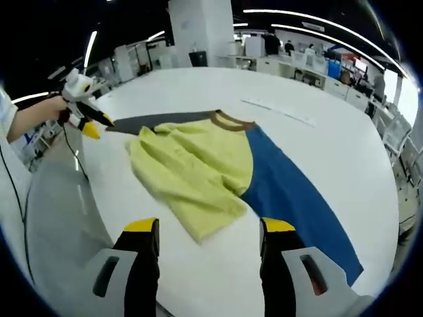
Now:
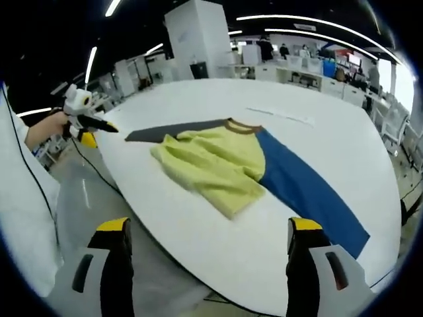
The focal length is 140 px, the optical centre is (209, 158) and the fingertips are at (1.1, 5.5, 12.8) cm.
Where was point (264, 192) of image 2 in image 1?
[245, 210]
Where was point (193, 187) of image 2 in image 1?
[160, 197]
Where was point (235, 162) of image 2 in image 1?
[215, 167]
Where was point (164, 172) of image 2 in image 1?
[133, 173]
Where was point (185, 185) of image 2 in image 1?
[152, 193]
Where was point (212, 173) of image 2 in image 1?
[183, 180]
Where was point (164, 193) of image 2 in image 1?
[130, 198]
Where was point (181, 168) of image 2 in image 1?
[148, 169]
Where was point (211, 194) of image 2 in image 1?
[179, 209]
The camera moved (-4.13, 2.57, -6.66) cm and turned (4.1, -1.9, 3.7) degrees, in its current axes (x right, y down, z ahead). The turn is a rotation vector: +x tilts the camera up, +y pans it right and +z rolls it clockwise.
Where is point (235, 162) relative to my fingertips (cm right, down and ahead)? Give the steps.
In image 1: (215, 167)
Lens distortion: small
Without the rotation = (215, 167) rotated by (-4.1, 1.9, -3.7) degrees = (221, 177)
Disparity in y = 177 - 162 = 15 px
Pixels from centre = 177 - 158 = 19 px
Depth = (focal length × move down - pixels from centre × move ahead) / disparity = (140 × 2.57 - 19 × (-6.66)) / 15 = (359.8 - (-126.54)) / 15 = 486.34 / 15 = 32.4 cm
Right of the camera ≈ 6.2 cm
Down from the camera ≈ 1.0 cm
From the fingertips = (right, down, depth) - fingertips = (6.2, 1.0, 32.4) - (1.1, 5.5, 12.8) = (5.1, -4.5, 19.6) cm
Is that point where the fingertips would close? no
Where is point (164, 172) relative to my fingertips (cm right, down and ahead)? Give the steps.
In image 1: (133, 173)
Lens distortion: too large to triangulate
Estimated depth ≈ 36.1 cm
Right of the camera ≈ -12.0 cm
Down from the camera ≈ 3.8 cm
From the fingertips = (right, down, depth) - fingertips = (-12.0, 3.8, 36.1) - (1.1, 5.5, 12.8) = (-13.1, -1.7, 23.3) cm
Is that point where the fingertips would close? no
